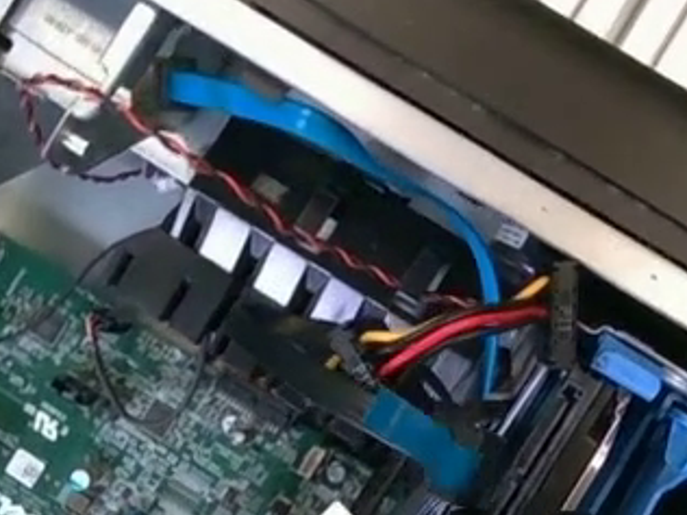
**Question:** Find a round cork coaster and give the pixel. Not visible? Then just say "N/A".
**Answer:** N/A

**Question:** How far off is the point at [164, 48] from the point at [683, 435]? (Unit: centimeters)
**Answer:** 17.1 cm

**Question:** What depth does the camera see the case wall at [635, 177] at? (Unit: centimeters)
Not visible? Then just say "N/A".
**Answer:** 18.6 cm

